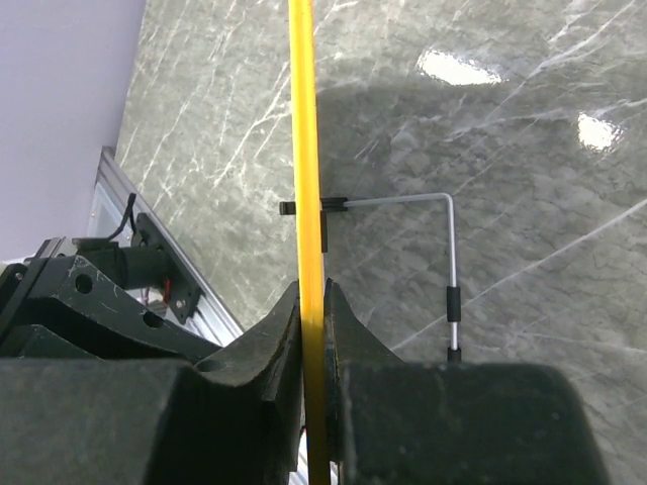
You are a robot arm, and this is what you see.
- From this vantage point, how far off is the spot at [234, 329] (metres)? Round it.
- Approx. 0.49 m.
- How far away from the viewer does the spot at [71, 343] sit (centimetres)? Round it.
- Approx. 15 cm.
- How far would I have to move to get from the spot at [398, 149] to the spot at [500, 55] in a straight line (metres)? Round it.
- Approx. 0.10 m.
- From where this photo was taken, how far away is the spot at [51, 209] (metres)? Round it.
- Approx. 0.73 m.
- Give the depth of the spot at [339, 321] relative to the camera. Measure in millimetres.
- Approx. 100 mm.
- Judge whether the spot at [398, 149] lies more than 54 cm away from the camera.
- No.
